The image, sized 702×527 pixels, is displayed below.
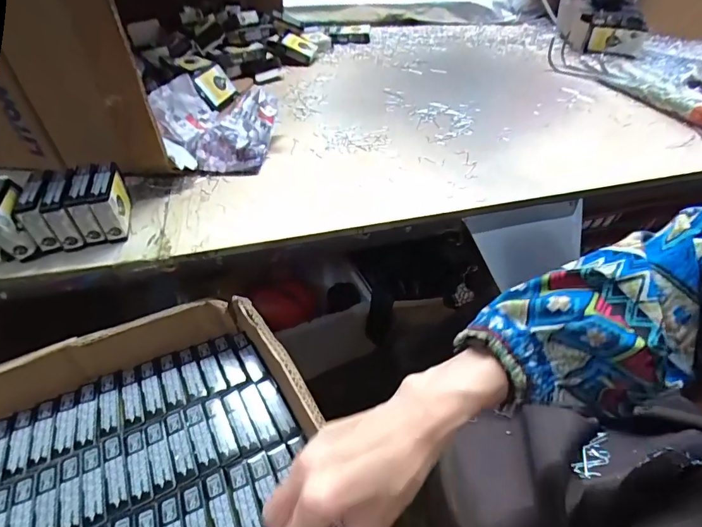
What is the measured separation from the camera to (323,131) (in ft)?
2.008

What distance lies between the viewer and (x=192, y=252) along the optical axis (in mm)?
436

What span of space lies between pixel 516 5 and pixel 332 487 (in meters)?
1.199

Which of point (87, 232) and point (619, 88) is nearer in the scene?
point (87, 232)

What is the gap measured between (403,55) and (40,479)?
84.6 cm

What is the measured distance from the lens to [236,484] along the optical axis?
0.376 meters

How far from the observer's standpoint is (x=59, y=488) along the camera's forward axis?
0.374m

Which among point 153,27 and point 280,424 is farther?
point 153,27

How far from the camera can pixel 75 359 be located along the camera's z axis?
431mm

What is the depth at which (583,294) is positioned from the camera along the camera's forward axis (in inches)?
11.52

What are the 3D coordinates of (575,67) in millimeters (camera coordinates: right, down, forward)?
(405, -354, 761)

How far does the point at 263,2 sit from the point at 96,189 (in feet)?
2.248

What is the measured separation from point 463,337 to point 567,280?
8.4 cm

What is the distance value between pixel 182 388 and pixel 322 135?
1.233 feet

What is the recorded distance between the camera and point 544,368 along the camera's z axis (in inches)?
10.88

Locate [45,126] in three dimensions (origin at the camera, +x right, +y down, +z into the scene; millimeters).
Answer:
(-357, -160, 495)

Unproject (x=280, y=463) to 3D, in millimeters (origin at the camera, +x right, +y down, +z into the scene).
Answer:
(-64, 183, 389)

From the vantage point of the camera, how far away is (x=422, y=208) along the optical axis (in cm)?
55.4

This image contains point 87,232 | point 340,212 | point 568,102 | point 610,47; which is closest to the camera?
point 87,232

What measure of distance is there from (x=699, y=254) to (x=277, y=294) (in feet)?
2.350

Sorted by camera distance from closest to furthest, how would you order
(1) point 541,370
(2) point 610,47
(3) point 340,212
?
(1) point 541,370 < (3) point 340,212 < (2) point 610,47

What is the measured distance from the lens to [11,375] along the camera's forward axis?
1.330 ft

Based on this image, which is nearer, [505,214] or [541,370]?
[541,370]
